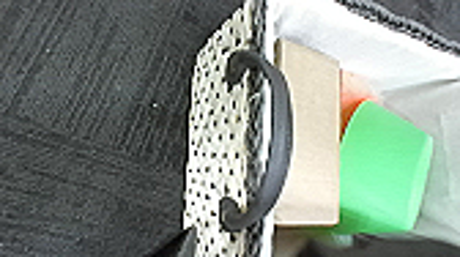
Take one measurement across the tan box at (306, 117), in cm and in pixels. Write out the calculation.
True span: about 16.6 cm
Edge pixels: (306, 50), (306, 222)
Span in the image = 222 - 50 = 172 px
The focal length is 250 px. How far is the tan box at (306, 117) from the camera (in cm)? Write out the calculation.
Depth = focal length * true span / span in the image = 250 * 16.6 / 172 = 24.1 cm
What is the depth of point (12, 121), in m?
0.26
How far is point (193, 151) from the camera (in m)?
0.32
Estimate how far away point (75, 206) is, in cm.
28.1
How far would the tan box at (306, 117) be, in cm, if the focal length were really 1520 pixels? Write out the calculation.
Depth = focal length * true span / span in the image = 1520 * 16.6 / 172 = 146.7 cm
